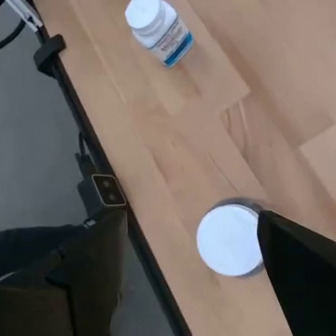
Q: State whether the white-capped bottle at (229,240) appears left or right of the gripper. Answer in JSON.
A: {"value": "right"}
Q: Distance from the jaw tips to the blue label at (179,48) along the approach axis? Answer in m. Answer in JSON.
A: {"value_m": 0.286}
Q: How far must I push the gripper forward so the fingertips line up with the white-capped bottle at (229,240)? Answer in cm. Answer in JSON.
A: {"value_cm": 8.6}
